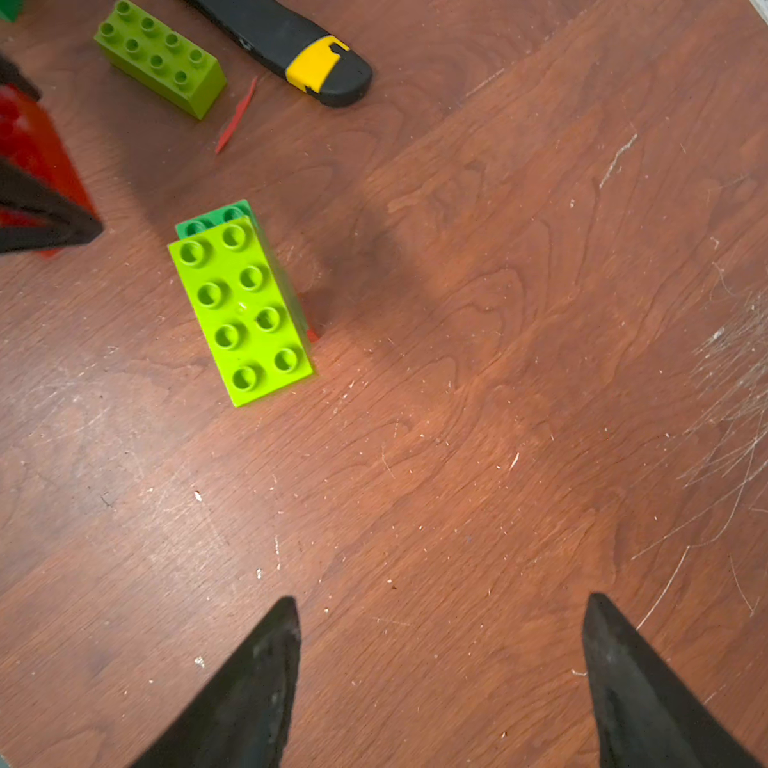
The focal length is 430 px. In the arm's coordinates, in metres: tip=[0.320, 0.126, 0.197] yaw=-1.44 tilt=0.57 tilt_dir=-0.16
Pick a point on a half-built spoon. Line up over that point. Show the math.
Half-built spoon: pixel (241, 312)
Where the gripper would land: (396, 484)
Gap right in the image ≈ -0.066 m
Gap up in the image ≈ 0.078 m
Image right, in the arm's axes = (cos(yaw), sin(yaw)) = (cos(-1.44), sin(-1.44)) = (0.130, -0.991)
Image up, in the arm's axes = (-sin(yaw), cos(yaw)) = (0.991, 0.130)
Move = gap right · image right + gap up · image up = -0.066 · (0.130, -0.991) + 0.078 · (0.991, 0.130) = (0.069, 0.076) m
New position = tip + move = (0.320, 0.126) + (0.069, 0.076) = (0.389, 0.202) m
Distance to move = √(0.069² + 0.076²) = 0.103 m
Lined up to begin with (within 0.02 m)? 0.103 ≥ 0.02, so no
